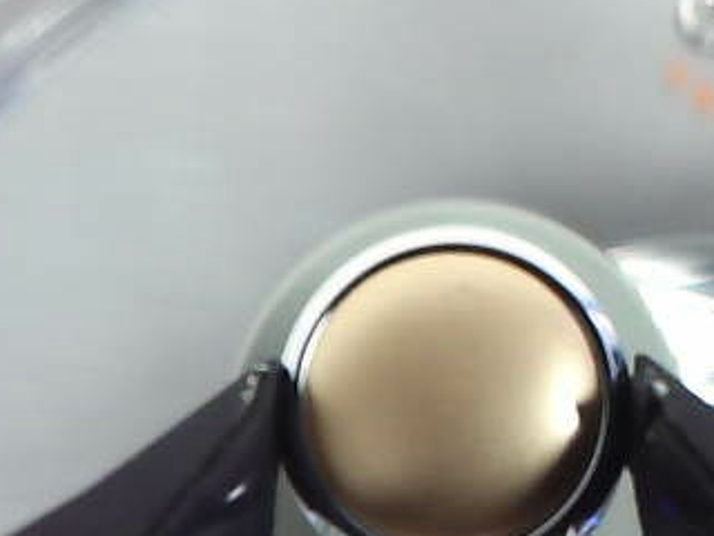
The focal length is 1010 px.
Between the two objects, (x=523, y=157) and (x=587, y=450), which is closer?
(x=587, y=450)

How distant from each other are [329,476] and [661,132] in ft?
1.457

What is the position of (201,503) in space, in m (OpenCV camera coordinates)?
(-0.015, 0.022, 0.101)

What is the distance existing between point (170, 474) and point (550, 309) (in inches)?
1.89

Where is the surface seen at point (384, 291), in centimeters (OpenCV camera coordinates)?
(0.3, 0.3, 12.5)

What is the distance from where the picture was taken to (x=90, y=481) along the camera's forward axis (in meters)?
0.496

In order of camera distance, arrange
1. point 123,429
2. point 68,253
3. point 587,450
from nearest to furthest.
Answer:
point 587,450 → point 123,429 → point 68,253

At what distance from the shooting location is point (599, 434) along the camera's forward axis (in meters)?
0.118

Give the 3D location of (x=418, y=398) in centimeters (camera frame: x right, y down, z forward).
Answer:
(0.7, 1.5, 12.1)

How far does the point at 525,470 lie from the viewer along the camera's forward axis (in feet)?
0.384

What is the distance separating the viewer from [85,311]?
0.543 m

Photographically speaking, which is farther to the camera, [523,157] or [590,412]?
[523,157]

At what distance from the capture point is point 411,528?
0.118 meters

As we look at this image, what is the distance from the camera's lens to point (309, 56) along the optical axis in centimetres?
60.7

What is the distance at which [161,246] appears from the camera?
0.558 m

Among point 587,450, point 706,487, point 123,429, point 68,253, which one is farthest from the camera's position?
point 68,253

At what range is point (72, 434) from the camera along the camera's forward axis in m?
0.510

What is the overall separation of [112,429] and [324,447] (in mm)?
406

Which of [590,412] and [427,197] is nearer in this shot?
[590,412]

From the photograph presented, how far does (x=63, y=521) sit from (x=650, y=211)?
45.0cm

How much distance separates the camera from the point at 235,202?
1.874 feet

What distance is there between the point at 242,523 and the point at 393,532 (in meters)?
0.017

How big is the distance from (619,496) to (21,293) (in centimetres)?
46.2
